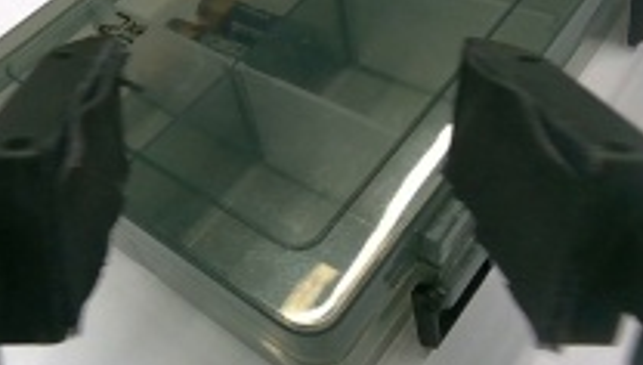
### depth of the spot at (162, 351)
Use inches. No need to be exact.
About 7 inches from the camera.

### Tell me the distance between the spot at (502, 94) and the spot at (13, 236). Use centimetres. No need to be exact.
It comes to 7 centimetres.

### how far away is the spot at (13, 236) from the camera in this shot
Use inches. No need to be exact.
Roughly 3 inches.

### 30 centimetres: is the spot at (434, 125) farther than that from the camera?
no

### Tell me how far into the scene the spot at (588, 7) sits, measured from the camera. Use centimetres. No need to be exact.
About 18 centimetres.

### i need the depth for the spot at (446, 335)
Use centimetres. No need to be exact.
About 16 centimetres from the camera.

